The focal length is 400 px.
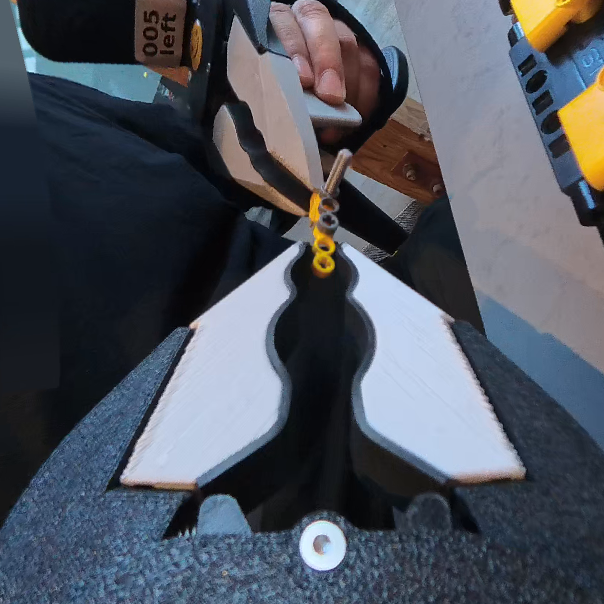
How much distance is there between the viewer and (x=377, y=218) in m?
0.49

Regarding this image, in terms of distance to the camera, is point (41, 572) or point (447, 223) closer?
point (41, 572)

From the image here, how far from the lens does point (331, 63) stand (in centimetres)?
19.1

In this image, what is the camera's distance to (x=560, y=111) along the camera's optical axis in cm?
8.4

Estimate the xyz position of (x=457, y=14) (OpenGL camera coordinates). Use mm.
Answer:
(81, 148, -196)

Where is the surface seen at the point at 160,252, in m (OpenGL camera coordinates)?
(-0.100, 0.037, -0.295)

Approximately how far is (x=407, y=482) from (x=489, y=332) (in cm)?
8.3

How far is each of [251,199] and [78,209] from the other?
6.66 inches

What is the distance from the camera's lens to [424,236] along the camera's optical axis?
0.33 m

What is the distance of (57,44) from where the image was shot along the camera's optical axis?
0.20m

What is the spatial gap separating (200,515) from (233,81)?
0.621 feet

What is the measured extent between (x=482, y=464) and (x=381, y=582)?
2.7cm

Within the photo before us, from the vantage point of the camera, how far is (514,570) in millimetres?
49

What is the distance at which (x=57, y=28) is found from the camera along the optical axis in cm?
19.8

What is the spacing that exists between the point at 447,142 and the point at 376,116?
9.2cm

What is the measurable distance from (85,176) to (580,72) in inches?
12.47

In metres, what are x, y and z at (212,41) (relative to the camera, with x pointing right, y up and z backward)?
(-0.044, 0.133, -0.202)

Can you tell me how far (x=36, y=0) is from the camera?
0.19 meters

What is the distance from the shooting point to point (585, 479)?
62 mm
